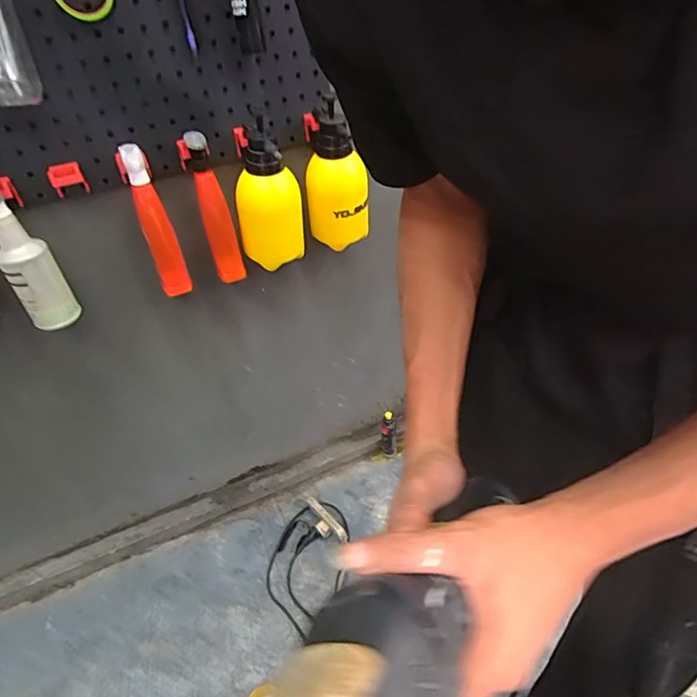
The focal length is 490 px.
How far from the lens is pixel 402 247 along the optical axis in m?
0.442

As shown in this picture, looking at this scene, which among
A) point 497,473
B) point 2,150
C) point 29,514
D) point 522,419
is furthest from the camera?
point 29,514

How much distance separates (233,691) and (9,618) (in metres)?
0.592

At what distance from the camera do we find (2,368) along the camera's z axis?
1.043 m

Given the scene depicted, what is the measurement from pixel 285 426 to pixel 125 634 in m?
0.619

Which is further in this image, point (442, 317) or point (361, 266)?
point (361, 266)

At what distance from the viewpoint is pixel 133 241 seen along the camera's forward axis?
1.005 metres

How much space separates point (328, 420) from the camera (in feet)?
4.768

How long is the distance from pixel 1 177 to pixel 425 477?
2.862 feet

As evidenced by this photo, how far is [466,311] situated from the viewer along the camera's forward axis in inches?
17.16

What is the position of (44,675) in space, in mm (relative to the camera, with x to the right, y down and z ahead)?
(-664, 714, 1062)

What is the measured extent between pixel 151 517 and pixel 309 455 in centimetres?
45.6

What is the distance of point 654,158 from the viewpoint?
0.219 meters

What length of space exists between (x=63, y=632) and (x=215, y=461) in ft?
1.661

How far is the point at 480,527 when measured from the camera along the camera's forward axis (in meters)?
0.278

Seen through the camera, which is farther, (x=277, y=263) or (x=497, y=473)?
(x=277, y=263)

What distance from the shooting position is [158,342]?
1150 mm

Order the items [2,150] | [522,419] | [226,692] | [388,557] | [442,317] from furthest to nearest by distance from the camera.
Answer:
[226,692] > [2,150] > [522,419] > [442,317] > [388,557]

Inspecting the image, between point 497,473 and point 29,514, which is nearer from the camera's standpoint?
point 497,473

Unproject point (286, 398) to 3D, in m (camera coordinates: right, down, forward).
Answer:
(-0.179, 0.144, 1.402)

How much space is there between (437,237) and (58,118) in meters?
0.751

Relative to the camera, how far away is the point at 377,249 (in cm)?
123.6

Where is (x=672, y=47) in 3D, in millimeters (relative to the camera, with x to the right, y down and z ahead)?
(124, -115, 186)
